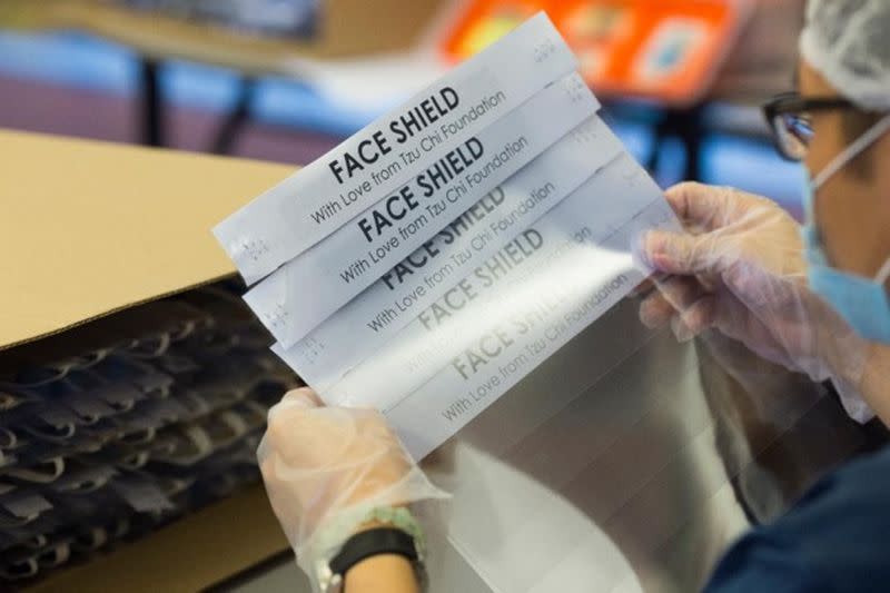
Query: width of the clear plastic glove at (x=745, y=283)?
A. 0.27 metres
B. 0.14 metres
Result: B
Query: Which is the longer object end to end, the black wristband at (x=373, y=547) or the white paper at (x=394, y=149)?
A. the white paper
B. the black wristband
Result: A
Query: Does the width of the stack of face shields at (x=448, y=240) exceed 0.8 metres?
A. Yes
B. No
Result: B
